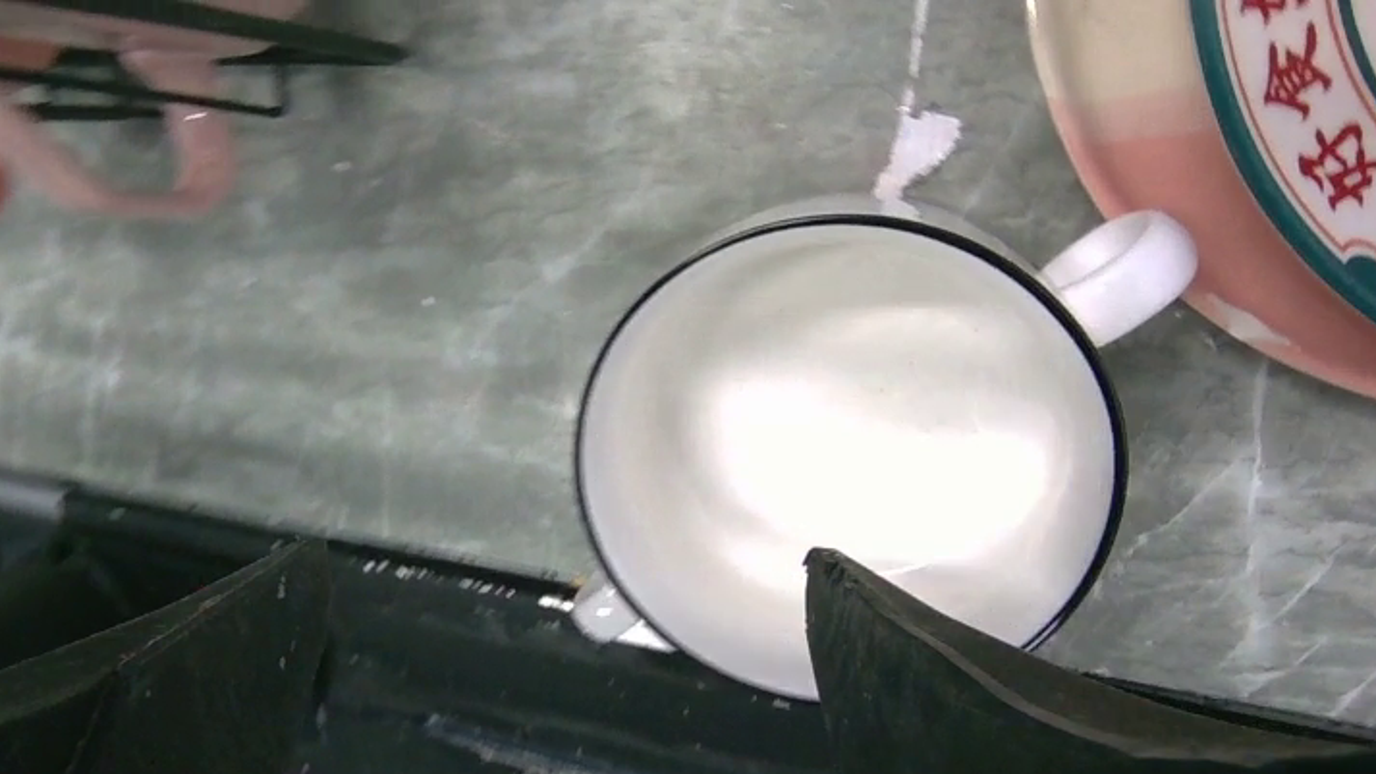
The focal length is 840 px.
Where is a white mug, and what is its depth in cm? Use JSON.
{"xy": [848, 390], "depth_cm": 21.2}
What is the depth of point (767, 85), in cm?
19.4
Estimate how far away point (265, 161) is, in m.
0.245
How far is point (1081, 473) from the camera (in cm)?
15.8
